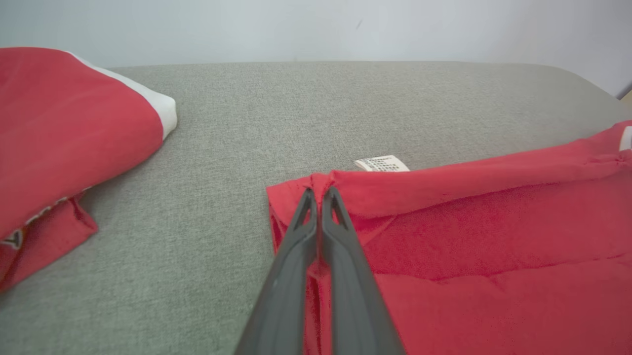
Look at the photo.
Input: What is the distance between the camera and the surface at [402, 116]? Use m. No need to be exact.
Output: approximately 0.24 metres
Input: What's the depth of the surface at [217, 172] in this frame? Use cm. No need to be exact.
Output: approximately 16 centimetres
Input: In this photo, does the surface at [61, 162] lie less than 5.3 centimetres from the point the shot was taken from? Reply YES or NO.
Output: NO
